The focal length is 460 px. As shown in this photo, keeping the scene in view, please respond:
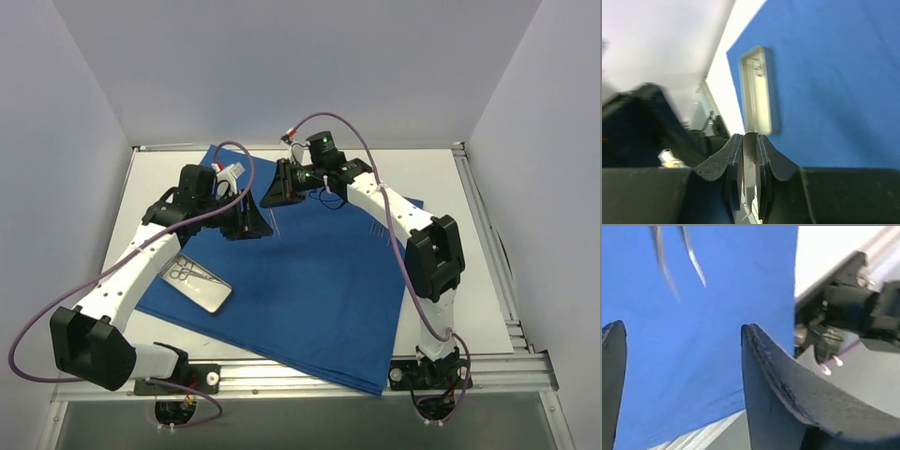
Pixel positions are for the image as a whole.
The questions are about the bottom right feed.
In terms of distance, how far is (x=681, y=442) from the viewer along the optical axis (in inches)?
19.56

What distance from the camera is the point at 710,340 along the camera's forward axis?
1.546ft

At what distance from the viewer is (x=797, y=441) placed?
0.07m

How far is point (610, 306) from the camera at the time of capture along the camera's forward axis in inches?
14.49

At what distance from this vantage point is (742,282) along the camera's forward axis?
484 millimetres

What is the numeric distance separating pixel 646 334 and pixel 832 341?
12.92 inches

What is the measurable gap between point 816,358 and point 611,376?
0.55 meters

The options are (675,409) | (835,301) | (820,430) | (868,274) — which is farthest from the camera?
(868,274)

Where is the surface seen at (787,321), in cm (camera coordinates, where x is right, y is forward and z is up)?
(4.4, 56.7, 2.1)

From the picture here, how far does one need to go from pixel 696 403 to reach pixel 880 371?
0.46 meters

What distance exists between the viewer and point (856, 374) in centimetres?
77.4

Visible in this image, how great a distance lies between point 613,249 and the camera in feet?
1.16

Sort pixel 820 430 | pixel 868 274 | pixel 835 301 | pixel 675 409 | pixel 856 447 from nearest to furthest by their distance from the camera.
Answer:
pixel 856 447
pixel 820 430
pixel 675 409
pixel 835 301
pixel 868 274

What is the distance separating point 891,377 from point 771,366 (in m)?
0.83

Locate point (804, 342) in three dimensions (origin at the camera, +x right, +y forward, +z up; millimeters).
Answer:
(69, 618, -5)

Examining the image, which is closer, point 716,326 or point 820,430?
point 820,430

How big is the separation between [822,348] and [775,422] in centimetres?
57.4

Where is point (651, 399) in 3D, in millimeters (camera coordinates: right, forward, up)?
(-95, 434, -57)

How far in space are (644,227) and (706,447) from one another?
0.27 metres

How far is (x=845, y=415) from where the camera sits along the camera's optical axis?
8.0 centimetres

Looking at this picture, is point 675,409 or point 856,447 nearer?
point 856,447

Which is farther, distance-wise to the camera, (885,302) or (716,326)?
(885,302)

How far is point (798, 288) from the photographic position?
0.58m
